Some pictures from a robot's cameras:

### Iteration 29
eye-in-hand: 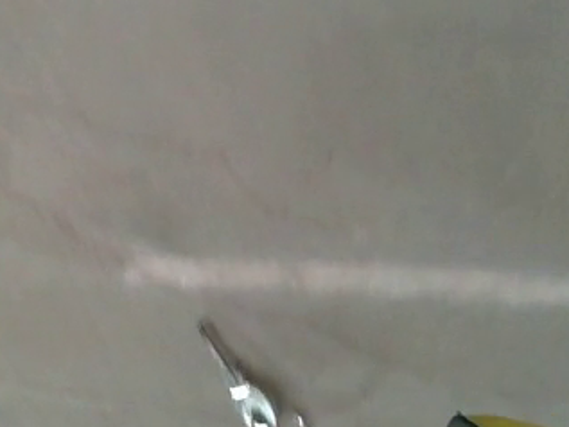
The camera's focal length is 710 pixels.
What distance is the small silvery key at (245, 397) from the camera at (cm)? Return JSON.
{"result_cm": 17.3}

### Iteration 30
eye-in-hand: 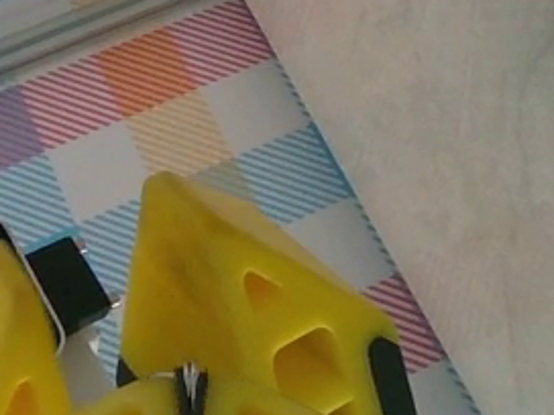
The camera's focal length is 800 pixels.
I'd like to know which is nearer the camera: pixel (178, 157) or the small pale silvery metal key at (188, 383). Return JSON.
{"result": "small pale silvery metal key at (188, 383)"}
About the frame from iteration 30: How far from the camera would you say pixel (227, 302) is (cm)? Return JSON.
{"result_cm": 10.4}

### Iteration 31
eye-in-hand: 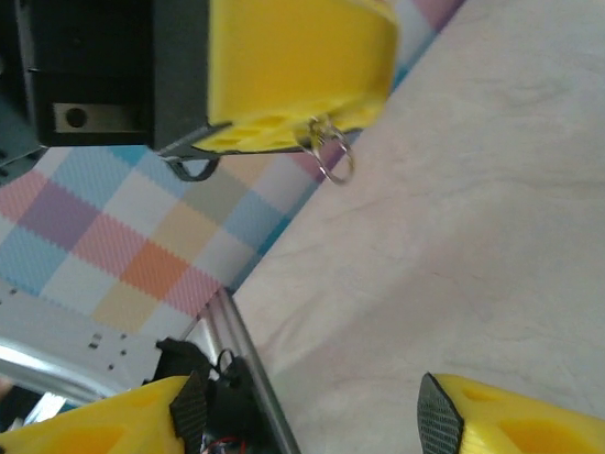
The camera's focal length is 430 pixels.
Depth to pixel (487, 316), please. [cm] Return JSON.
{"result_cm": 36.9}

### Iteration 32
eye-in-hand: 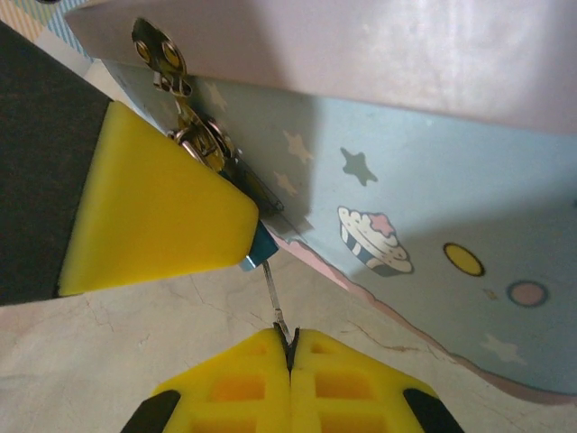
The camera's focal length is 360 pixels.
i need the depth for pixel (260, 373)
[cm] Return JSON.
{"result_cm": 7.0}

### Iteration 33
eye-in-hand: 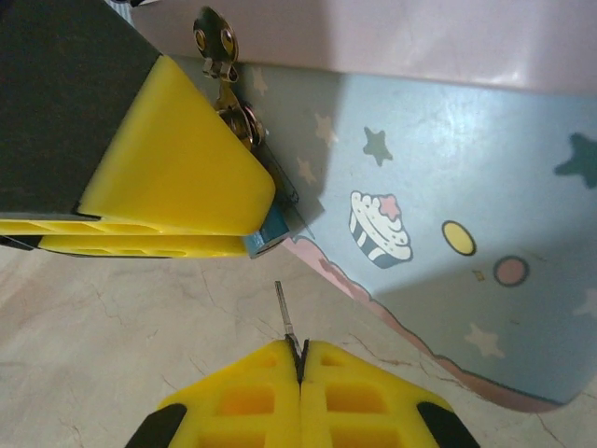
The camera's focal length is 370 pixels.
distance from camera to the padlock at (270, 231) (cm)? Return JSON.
{"result_cm": 10.4}
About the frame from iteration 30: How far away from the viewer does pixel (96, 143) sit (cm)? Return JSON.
{"result_cm": 81.9}
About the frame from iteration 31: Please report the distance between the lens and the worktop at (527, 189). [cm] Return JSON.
{"result_cm": 41.4}
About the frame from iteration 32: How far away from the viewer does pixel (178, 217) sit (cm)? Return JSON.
{"result_cm": 7.5}
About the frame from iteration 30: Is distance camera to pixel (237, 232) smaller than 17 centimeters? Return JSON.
{"result": true}
